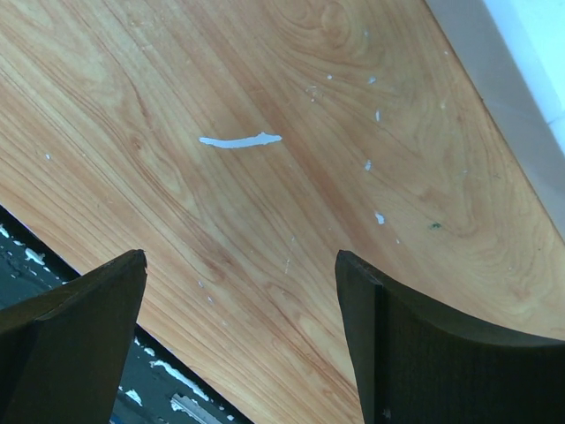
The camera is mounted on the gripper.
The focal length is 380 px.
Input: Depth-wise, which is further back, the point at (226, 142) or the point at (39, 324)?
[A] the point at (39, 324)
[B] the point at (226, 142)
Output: B
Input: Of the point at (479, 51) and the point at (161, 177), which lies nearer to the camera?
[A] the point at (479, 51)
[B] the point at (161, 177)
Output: A
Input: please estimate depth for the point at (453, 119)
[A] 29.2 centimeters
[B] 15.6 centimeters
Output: B
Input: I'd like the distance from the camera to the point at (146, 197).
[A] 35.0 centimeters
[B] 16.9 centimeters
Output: B
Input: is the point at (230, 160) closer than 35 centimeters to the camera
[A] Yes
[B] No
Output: A
